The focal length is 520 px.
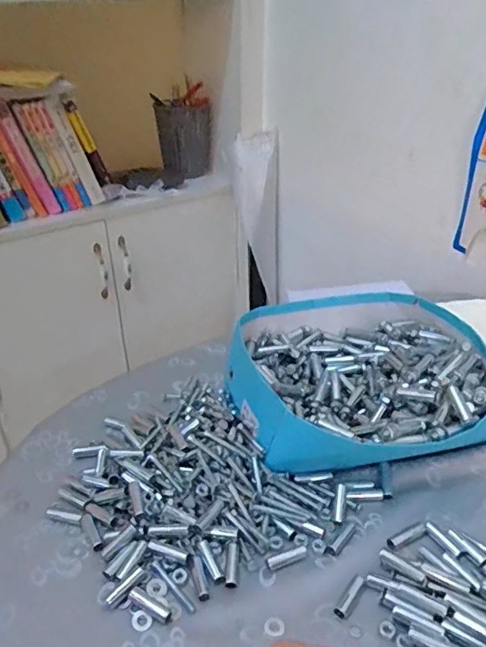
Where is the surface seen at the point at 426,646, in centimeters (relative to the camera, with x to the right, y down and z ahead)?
(14.1, 24.9, 38.8)

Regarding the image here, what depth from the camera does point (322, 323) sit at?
0.724m

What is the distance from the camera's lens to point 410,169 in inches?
40.30

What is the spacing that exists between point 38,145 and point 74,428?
2.492 feet

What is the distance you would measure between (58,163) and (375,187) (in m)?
0.691

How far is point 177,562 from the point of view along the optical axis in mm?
449

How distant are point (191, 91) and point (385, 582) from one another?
1.197m

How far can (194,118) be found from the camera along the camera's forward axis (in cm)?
132.2

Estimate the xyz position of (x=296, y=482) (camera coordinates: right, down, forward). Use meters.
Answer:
(0.055, 0.164, 0.525)

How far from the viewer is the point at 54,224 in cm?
115.3

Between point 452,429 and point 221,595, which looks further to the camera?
point 452,429

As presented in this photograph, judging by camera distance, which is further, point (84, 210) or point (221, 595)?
point (84, 210)

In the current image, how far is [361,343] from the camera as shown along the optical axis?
0.708 meters

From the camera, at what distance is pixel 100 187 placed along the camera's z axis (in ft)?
4.037

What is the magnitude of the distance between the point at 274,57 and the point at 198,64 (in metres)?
0.197

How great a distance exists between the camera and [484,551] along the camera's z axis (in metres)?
0.463

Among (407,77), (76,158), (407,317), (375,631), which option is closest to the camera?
(375,631)

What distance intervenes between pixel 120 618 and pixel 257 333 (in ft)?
1.241

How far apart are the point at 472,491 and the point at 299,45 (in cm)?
101.7

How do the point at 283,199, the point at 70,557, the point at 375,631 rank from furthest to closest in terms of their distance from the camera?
the point at 283,199
the point at 70,557
the point at 375,631

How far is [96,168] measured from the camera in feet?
3.982

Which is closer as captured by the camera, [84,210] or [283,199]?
[84,210]

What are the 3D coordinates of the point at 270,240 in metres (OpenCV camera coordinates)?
(0.069, -0.212, 1.380)
